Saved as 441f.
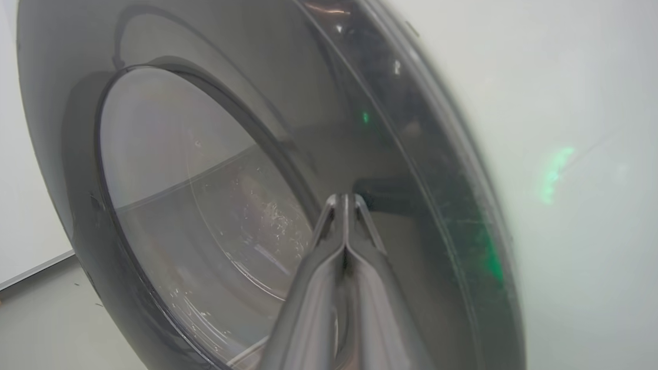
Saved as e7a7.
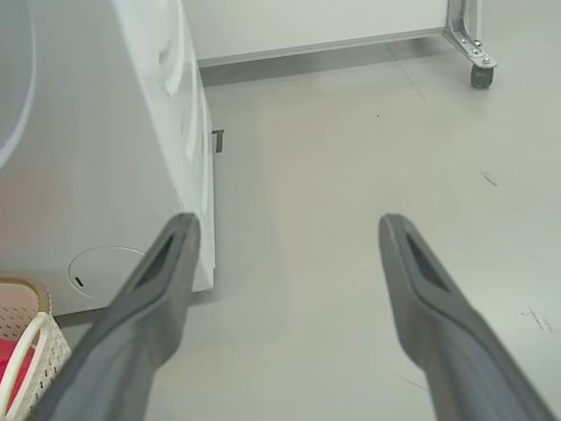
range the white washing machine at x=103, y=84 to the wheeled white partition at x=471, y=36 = 87 cm
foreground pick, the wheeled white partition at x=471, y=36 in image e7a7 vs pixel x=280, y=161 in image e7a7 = Pixel x=280, y=161 in image e7a7
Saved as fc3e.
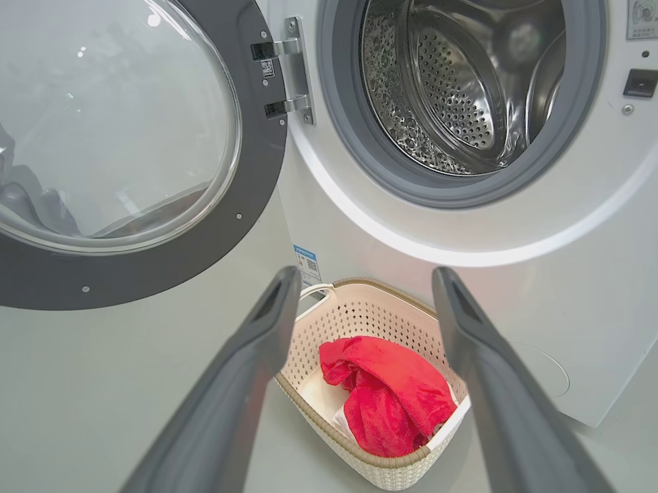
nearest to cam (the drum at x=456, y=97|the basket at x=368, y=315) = The basket
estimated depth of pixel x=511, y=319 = 41 cm
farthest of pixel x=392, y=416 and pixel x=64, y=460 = Pixel x=64, y=460
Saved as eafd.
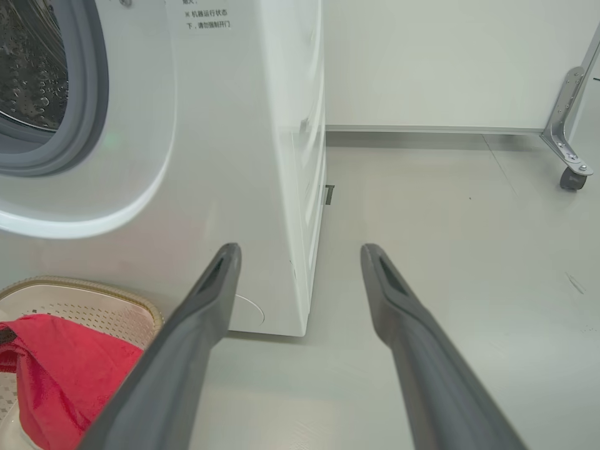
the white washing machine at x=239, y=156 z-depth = 24 cm
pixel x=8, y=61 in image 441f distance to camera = 60 cm
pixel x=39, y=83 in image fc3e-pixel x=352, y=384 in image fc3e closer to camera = Pixel x=39, y=83 in image fc3e
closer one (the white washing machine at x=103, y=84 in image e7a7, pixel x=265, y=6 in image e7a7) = The white washing machine at x=103, y=84 in image e7a7
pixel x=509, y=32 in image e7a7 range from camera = 110 cm
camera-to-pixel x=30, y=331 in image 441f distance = 65 cm
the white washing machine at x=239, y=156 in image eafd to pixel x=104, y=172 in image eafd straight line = 15 cm
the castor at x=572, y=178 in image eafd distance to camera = 68 cm
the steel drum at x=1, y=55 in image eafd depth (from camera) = 43 cm
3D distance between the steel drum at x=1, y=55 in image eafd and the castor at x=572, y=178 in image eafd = 109 cm
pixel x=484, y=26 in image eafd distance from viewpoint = 64 cm
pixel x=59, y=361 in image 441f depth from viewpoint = 59 cm
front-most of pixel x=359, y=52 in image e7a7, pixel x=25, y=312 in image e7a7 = Pixel x=25, y=312 in image e7a7
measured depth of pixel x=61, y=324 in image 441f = 67 cm
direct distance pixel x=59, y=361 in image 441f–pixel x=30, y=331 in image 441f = 14 cm
